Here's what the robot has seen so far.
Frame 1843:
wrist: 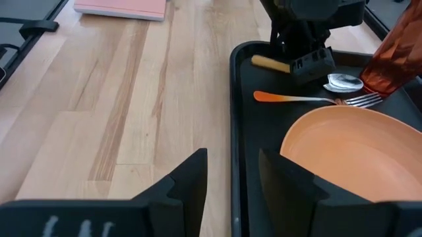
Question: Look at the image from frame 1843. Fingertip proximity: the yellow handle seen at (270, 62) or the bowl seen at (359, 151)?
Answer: the bowl

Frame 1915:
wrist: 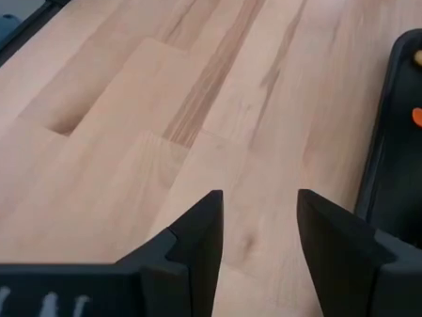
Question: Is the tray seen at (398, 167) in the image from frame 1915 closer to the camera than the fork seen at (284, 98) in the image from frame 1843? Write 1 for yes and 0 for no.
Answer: 1

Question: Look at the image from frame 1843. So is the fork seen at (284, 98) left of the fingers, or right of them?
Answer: right

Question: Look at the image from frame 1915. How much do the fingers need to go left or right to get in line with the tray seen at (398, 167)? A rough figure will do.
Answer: right by 14 centimeters

